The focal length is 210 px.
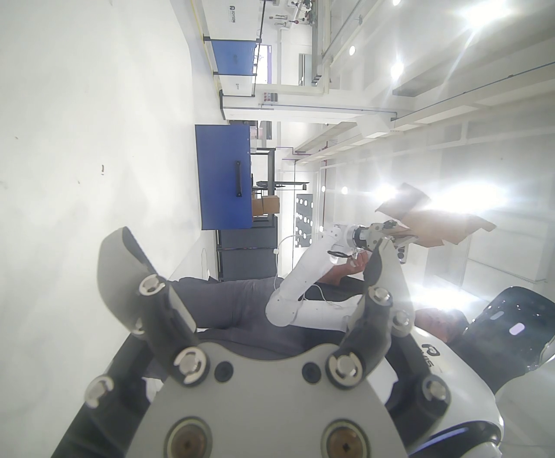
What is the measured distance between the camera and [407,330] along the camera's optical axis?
3.06 inches

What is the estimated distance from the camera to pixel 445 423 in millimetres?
316

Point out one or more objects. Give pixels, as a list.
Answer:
- carton (433, 222)

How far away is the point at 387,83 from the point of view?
4.54 meters

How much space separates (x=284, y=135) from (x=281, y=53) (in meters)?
2.26

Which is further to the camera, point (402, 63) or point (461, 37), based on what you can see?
point (402, 63)

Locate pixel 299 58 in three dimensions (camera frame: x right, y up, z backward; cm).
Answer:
(86.4, 484.8, -573.0)

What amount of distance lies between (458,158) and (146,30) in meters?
5.72

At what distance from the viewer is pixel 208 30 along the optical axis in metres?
3.45

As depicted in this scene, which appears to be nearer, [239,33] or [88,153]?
[88,153]

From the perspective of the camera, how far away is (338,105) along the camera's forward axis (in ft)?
17.82

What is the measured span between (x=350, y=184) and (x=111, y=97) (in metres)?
7.28

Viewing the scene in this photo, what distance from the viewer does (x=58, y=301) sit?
0.525 ft

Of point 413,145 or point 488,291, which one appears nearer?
point 488,291

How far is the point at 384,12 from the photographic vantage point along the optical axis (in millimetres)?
3910

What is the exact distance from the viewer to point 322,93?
17.585 feet

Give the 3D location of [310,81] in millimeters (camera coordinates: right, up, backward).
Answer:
(1205, 4304, -5943)

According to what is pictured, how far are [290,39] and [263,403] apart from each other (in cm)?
764.1
